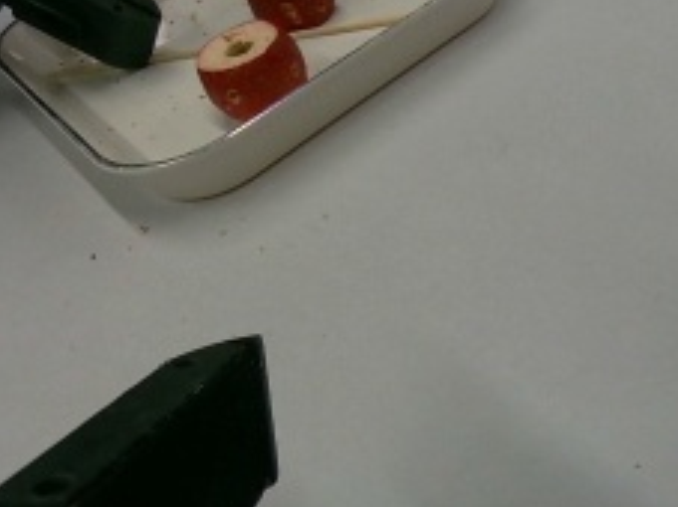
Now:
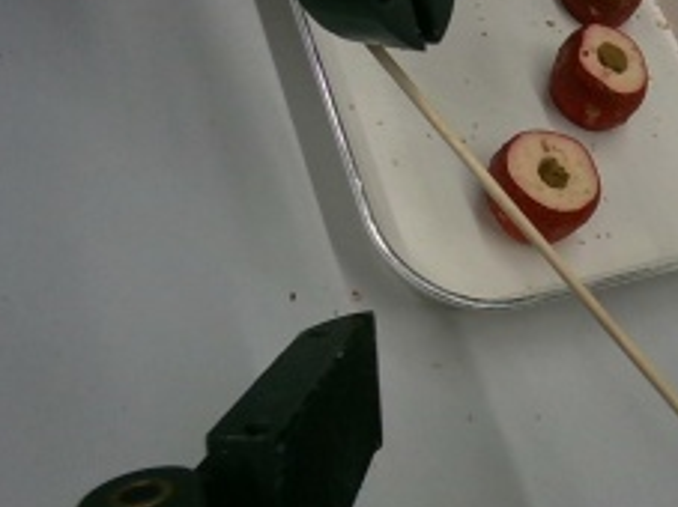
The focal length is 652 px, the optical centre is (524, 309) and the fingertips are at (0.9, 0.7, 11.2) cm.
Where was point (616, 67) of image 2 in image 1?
out of view
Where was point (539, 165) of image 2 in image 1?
[225, 51]
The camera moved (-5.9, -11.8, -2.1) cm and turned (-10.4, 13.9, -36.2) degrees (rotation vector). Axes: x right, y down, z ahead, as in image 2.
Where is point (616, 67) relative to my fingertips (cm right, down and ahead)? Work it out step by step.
Match in image 1: out of view, so can't triangulate
Depth by eye ~ 20.4 cm
Right of the camera = (x - centre x) * depth / focal length = (616 - 524) * 20.4 / 652 = 2.9 cm
Down from the camera = (y - centre y) * depth / focal length = (67 - 309) * 20.4 / 652 = -7.6 cm
Offset = (right, down, depth) - fingertips = (2.9, -7.6, 20.4) - (0.9, 0.7, 11.2) = (2.0, -8.3, 9.2) cm
Between the fingers? no
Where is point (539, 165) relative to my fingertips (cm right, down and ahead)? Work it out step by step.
Match in image 1: (225, 51)
Lens distortion: small
Without the rotation = (225, 51) rotated by (10.4, -13.9, 36.2) degrees = (287, -359)
Parallax in y = -359 - 165 = -524 px
Pixels from centre = -359 - 309 = -668 px
Depth = (focal length * move down - pixels from centre * move ahead) / parallax = (652 * (-11.8) - (-668) * (-2.1)) / (-524) = (-7693.6 - 1402.8) / (-524) = -9096.4 / (-524) = 17.4 cm
Right of the camera = (x - centre x) * depth / focal length = (539 - 524) * 17.4 / 652 = 0.4 cm
Down from the camera = (y - centre y) * depth / focal length = (165 - 309) * 17.4 / 652 = -3.8 cm
Offset = (right, down, depth) - fingertips = (0.4, -3.8, 17.4) - (0.9, 0.7, 11.2) = (-0.5, -4.5, 6.2) cm
Between the fingers? no
